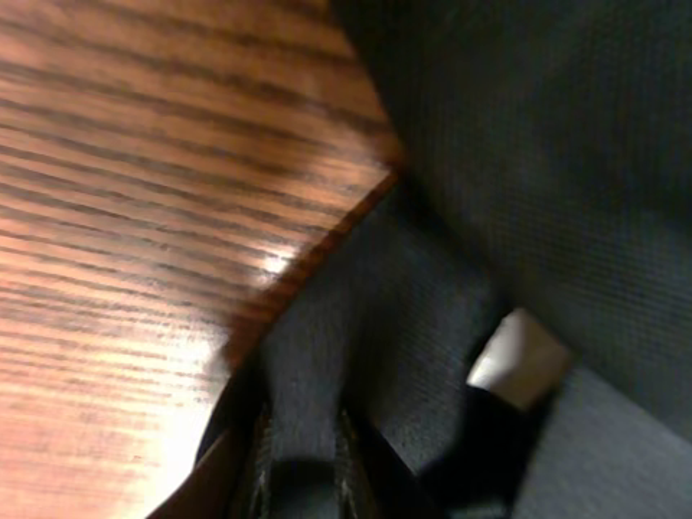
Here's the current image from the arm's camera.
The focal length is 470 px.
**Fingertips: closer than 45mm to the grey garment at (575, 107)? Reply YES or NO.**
NO

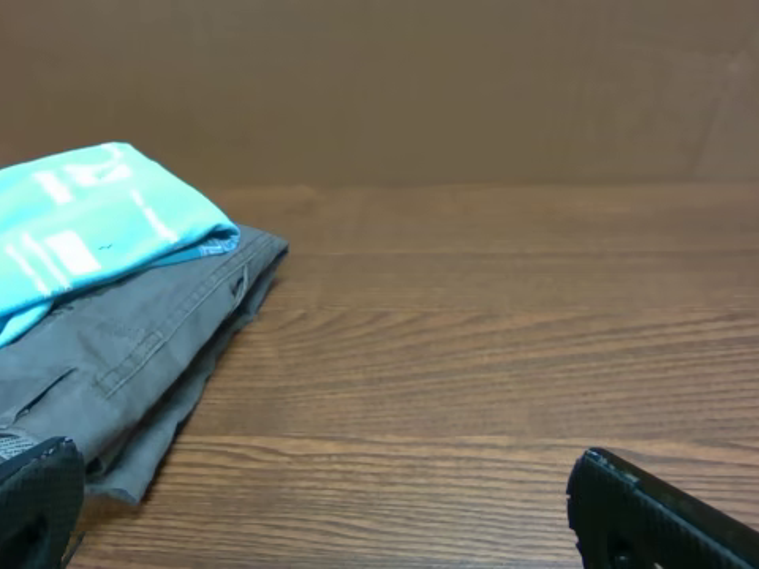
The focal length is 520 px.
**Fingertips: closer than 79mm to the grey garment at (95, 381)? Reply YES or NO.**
NO

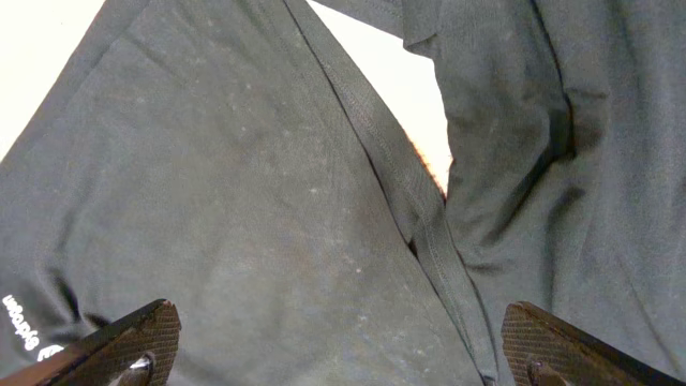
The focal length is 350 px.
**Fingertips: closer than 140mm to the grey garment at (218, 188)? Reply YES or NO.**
NO

